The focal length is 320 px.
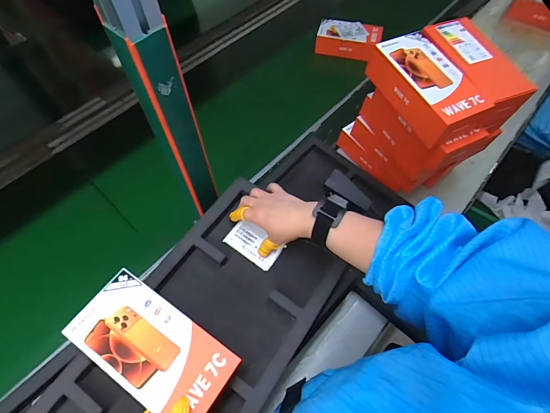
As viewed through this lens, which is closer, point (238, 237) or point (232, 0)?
point (238, 237)

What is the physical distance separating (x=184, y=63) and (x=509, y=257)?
3.028ft

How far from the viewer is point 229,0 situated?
1221mm

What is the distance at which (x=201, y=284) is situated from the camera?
0.480 metres

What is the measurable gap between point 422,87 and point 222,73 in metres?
0.639

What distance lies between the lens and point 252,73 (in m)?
0.937

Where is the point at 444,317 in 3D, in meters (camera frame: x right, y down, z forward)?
(0.138, 0.090, 0.261)

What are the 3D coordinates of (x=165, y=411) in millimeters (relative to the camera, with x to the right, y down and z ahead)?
(-113, 210, 329)

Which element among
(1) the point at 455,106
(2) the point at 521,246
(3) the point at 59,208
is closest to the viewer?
(2) the point at 521,246

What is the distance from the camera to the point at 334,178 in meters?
0.426

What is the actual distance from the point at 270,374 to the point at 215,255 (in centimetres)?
17.3

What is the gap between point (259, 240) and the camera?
0.499m

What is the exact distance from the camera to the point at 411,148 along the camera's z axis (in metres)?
0.544

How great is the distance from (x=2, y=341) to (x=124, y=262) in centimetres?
28.4

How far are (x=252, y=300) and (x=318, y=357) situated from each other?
0.193 m

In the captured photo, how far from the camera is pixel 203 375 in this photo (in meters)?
0.346

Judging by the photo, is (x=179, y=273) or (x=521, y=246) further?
(x=179, y=273)

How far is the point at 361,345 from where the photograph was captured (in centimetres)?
57.6

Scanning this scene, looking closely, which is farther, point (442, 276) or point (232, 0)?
point (232, 0)

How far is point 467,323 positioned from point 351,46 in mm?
849

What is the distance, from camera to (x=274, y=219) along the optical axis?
0.434m

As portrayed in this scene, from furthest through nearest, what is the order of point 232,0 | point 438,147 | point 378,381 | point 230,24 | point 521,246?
point 232,0 → point 230,24 → point 438,147 → point 521,246 → point 378,381

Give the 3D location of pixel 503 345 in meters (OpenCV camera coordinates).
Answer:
(0.136, 0.082, 0.191)
